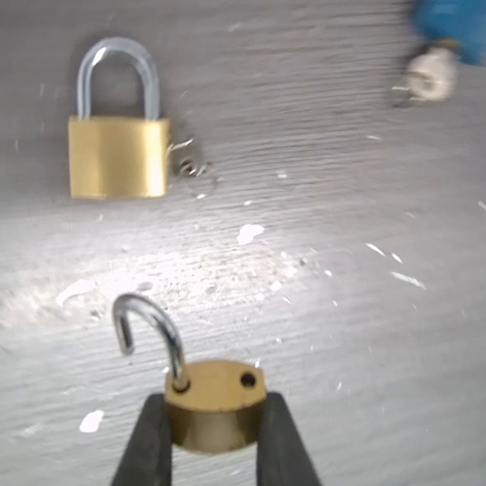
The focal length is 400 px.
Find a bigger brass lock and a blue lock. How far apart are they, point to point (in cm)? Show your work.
Bigger brass lock: pixel (118, 155), depth ≈ 14.4 cm
Blue lock: pixel (464, 1), depth ≈ 15.5 cm
Offset across the image ≈ 14.4 cm
Depth offset = 15.5 − 14.4 = 1.1 cm
Total distance = √(offset across the image² + depth offset²) = √(14.4² + 1.1²) = 14.4 cm
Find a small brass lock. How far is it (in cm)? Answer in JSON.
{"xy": [213, 394], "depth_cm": 8.2}
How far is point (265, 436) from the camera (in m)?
0.079
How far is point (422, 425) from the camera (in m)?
0.226
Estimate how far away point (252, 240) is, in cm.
17.4
